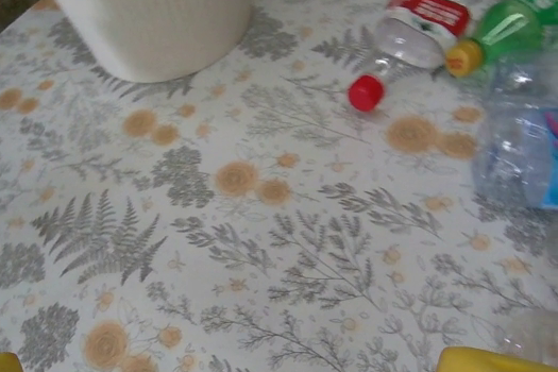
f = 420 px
Suppose the red-capped bottle at (403, 35) is centered in the frame; which way should the camera turn to center the green bottle at (509, 22) instead, right or left?
right

If you scanned the image starting at its right edge, which would you reach last, the red-capped bottle at (403, 35) or the green bottle at (509, 22)?
the red-capped bottle

